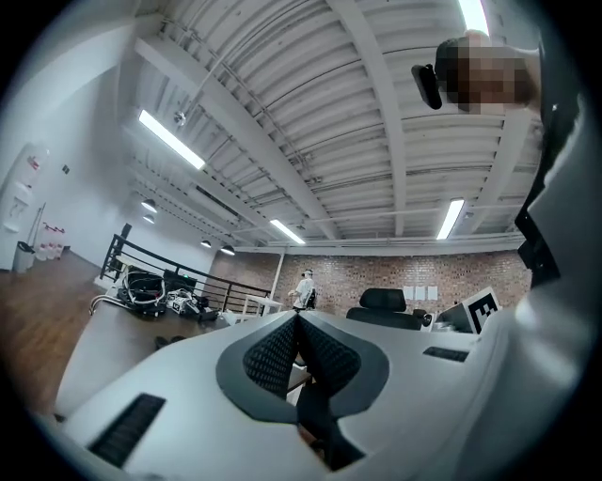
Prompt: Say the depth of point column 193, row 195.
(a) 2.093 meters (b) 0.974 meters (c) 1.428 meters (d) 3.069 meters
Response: (d) 3.069 meters

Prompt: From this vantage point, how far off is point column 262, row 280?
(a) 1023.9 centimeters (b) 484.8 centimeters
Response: (b) 484.8 centimeters

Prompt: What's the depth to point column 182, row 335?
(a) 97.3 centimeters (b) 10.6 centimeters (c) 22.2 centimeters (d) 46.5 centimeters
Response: (d) 46.5 centimeters

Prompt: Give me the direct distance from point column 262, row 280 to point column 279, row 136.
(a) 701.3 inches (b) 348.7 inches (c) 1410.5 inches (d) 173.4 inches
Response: (d) 173.4 inches

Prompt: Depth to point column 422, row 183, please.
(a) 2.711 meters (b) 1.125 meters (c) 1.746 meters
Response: (c) 1.746 meters

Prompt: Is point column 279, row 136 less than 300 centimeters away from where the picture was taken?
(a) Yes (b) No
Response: (a) Yes

